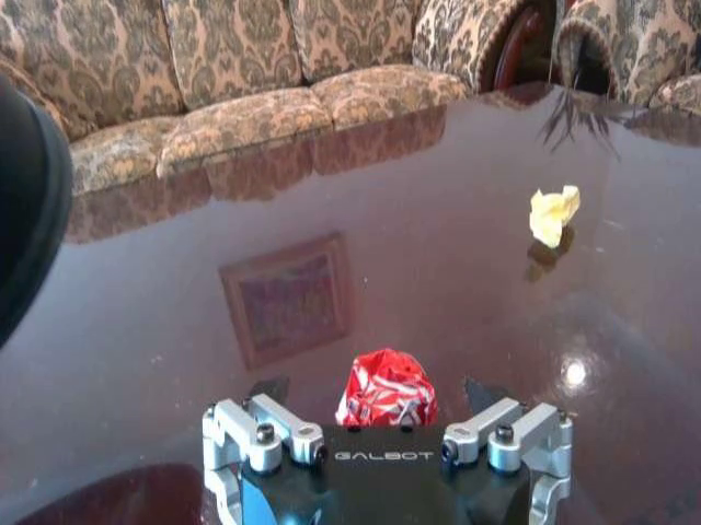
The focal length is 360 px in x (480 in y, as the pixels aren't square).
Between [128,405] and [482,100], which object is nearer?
[128,405]

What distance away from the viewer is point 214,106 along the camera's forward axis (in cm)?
147.9

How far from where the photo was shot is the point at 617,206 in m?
0.439

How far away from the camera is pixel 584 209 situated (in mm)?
446

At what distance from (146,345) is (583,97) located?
90.6 centimetres

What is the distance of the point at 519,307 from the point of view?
335 mm

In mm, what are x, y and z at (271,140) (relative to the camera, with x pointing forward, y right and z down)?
(1114, -258, -299)

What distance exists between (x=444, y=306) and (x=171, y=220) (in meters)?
0.485

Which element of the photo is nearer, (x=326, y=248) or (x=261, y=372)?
(x=261, y=372)

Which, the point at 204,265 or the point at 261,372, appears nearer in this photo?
the point at 261,372

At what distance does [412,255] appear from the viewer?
1.396ft

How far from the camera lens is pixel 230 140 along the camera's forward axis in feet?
3.641

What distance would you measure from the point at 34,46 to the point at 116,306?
151.2 cm

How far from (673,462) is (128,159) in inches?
51.87

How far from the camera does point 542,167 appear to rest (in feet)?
1.802

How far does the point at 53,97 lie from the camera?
1412 millimetres

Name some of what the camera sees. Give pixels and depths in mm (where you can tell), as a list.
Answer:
- table [328, 197]: 580 mm
- crumpled red wrapper [386, 389]

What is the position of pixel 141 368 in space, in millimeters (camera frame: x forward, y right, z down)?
(347, -208, 74)
